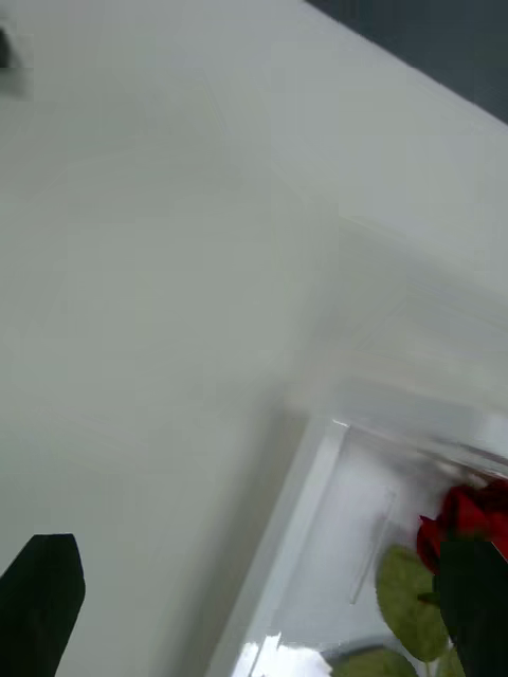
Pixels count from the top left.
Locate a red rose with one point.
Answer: (466, 518)
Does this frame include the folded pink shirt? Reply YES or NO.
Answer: NO
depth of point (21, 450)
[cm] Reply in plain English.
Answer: The estimated depth of point (21, 450) from the camera is 24.3 centimeters.
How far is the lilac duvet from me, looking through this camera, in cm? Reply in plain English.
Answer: I don't see a lilac duvet.
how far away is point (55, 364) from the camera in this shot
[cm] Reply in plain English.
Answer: In this image, the depth of point (55, 364) is roughly 24.7 centimeters.
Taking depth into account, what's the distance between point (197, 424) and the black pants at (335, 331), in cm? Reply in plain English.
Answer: I'd need a view that shows the black pants, and this one doesn't.
